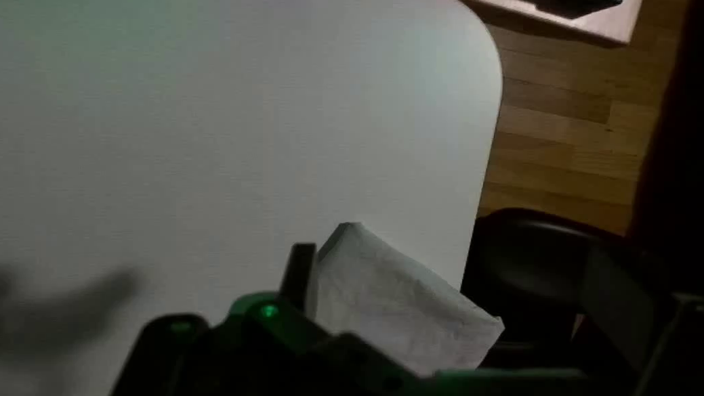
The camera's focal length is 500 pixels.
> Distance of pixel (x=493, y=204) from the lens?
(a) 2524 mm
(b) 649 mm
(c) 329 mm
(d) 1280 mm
(d) 1280 mm
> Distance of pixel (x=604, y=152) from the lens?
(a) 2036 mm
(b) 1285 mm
(b) 1285 mm
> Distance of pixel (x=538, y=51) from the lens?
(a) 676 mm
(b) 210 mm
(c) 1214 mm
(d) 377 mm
(c) 1214 mm
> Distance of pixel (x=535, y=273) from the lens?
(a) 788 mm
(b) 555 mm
(b) 555 mm
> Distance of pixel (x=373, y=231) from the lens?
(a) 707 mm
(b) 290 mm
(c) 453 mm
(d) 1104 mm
(c) 453 mm
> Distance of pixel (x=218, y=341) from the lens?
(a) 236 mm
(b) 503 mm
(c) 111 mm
(c) 111 mm
